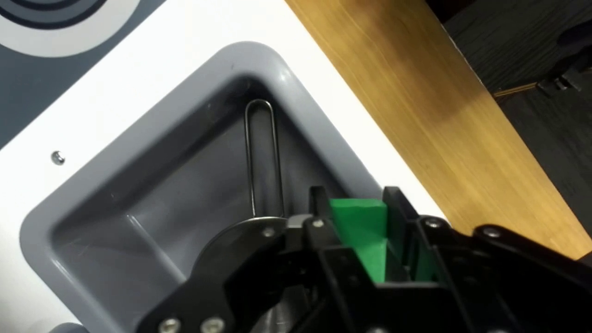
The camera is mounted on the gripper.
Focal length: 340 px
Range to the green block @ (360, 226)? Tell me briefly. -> Depth: 158 millimetres.
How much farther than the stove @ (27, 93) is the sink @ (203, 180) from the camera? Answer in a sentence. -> It's 72 millimetres farther away.
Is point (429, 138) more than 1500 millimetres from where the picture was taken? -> no
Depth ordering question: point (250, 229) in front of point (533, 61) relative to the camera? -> yes
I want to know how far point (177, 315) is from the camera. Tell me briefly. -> Maybe 83 millimetres.
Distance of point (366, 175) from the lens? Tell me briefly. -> Somewhere near 178 millimetres.
